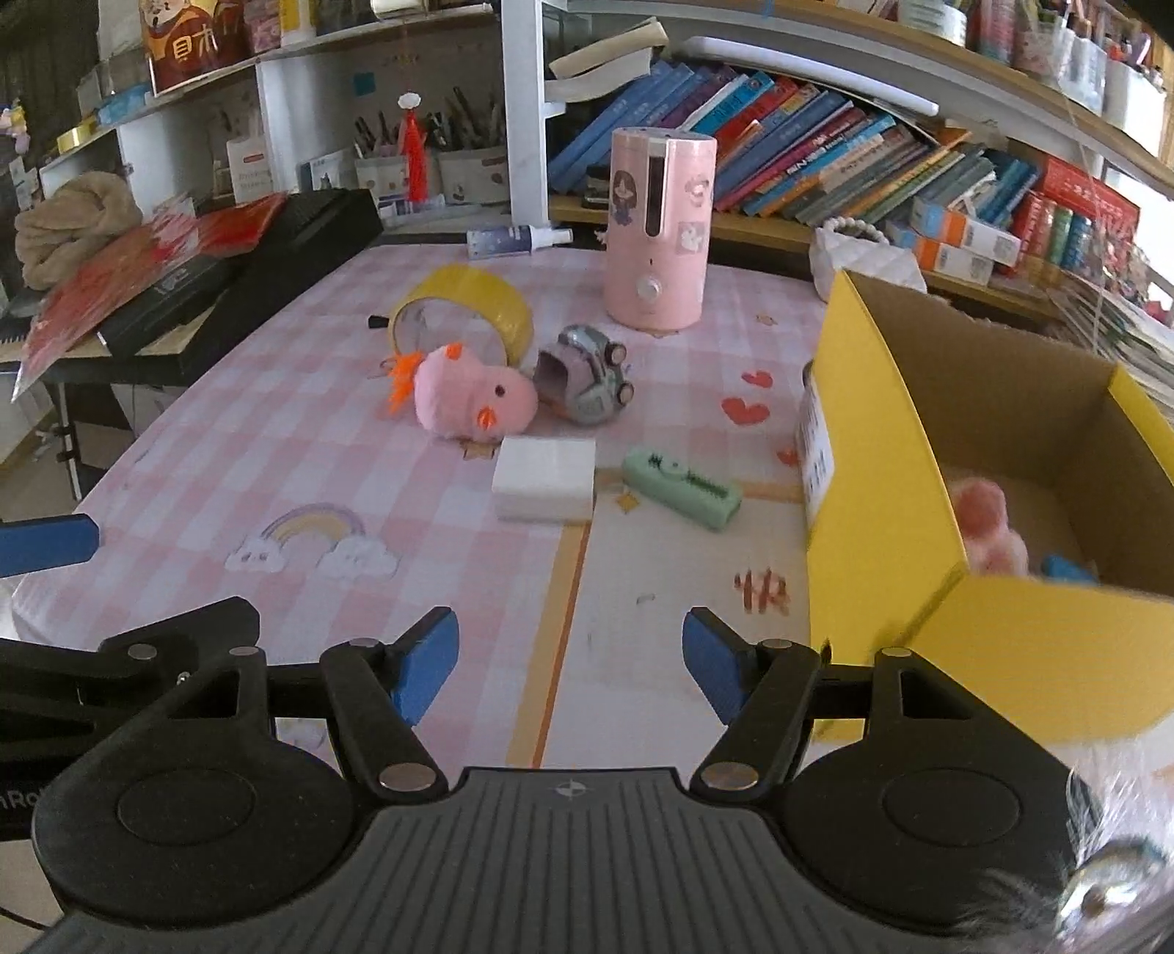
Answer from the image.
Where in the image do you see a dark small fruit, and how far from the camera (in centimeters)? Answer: No dark small fruit visible.
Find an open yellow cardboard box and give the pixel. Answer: (881, 456)
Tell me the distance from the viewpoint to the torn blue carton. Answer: No torn blue carton visible.
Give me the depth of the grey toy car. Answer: 31.1 cm.
